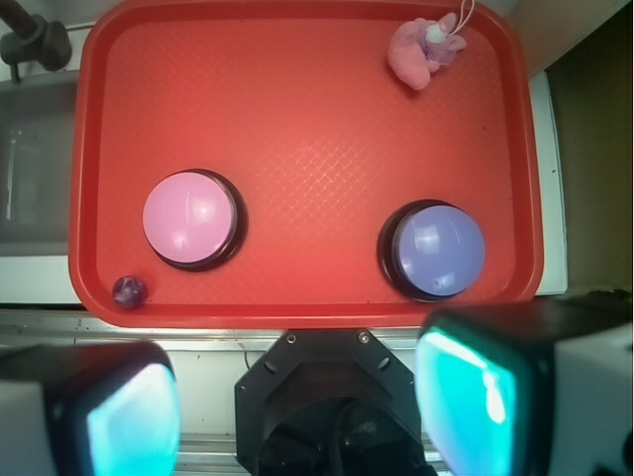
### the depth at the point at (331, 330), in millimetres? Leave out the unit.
268

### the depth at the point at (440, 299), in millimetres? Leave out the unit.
273

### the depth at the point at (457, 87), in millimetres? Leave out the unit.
294

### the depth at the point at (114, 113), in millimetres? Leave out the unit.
285

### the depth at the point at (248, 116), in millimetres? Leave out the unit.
288

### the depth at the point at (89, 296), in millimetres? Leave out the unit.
265

